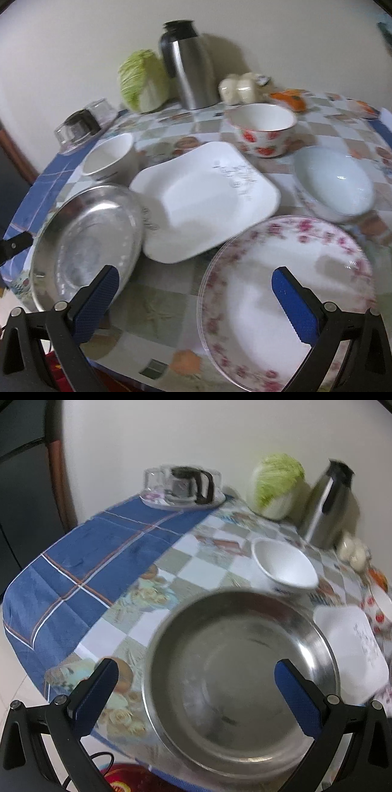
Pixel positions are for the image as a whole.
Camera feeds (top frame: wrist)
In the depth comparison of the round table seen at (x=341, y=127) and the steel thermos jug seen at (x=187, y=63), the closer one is the round table.
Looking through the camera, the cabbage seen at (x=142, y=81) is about 446 mm away.
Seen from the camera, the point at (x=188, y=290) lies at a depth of 178 mm.
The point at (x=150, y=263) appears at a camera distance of 208 mm.
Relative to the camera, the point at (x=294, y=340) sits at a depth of 113 mm.
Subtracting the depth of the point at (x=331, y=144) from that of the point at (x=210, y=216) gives -51 mm.
